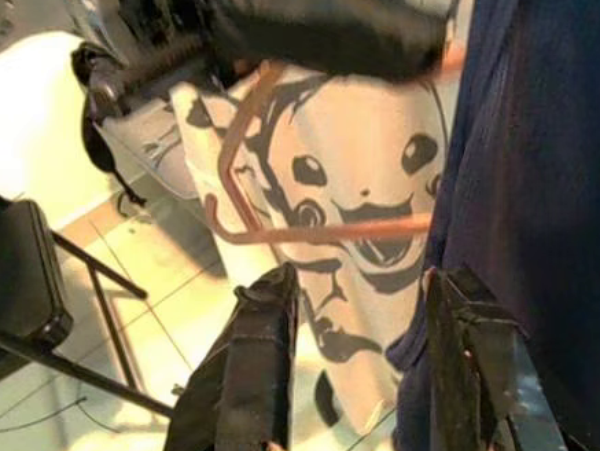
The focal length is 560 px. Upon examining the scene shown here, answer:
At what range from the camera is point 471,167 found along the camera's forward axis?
0.472ft

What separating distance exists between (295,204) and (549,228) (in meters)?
0.375

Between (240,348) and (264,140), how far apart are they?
38.5 centimetres

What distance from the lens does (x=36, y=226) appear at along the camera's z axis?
88.9 cm

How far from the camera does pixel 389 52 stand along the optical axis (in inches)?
5.41

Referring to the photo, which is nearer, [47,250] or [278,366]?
[278,366]

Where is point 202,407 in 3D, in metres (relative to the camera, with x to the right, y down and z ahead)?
(-0.013, 0.024, 0.072)

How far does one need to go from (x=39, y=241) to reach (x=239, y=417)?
2.949 feet

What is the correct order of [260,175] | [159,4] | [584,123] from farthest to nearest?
[260,175], [159,4], [584,123]

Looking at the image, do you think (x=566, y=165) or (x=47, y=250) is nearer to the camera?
(x=566, y=165)

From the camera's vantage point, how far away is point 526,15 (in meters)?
0.119

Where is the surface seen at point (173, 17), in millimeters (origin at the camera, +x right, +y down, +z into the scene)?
(-38, -63, 168)

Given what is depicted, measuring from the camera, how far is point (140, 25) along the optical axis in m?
0.177

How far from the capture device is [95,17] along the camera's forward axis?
179 millimetres

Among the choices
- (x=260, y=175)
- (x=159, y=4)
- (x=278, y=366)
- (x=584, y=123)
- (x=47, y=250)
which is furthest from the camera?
(x=47, y=250)

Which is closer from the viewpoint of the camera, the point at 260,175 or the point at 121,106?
the point at 121,106

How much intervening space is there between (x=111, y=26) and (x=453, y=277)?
0.139 m

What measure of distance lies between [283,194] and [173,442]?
429 mm

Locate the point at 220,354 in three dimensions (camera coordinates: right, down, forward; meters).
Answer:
(-0.011, 0.019, 0.081)

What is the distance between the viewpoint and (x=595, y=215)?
12.2 cm

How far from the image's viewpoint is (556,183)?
0.127 meters

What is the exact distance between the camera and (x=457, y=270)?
10.1cm

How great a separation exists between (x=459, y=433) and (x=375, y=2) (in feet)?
0.343
